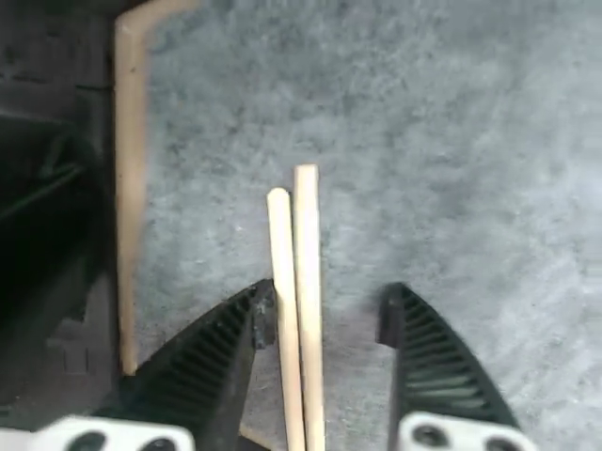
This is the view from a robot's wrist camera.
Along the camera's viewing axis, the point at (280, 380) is 13.3 centimetres out.
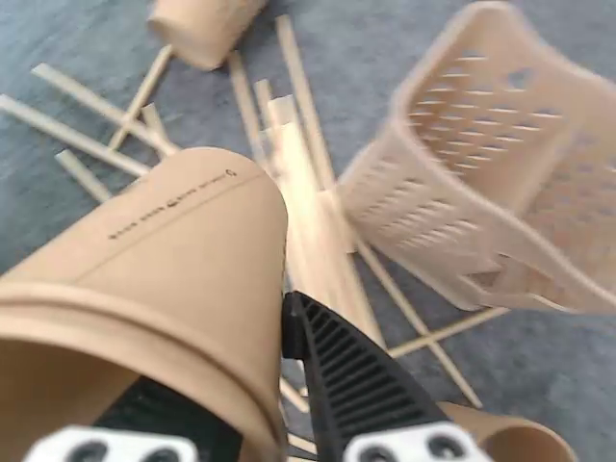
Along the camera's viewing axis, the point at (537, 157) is 23.9 centimetres out.
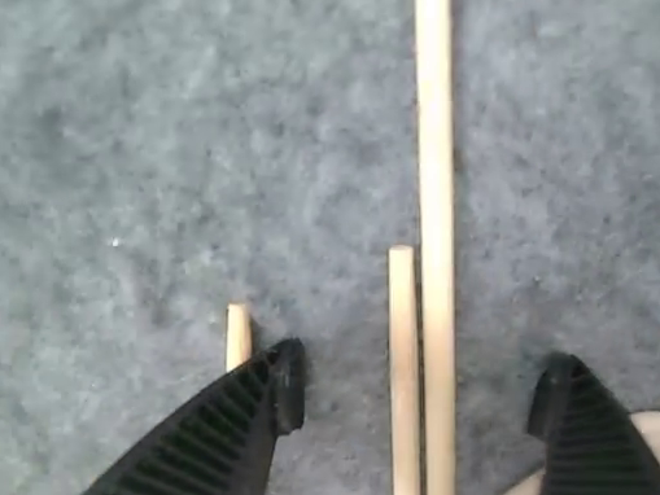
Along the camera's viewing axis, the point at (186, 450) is 9.4 centimetres out.
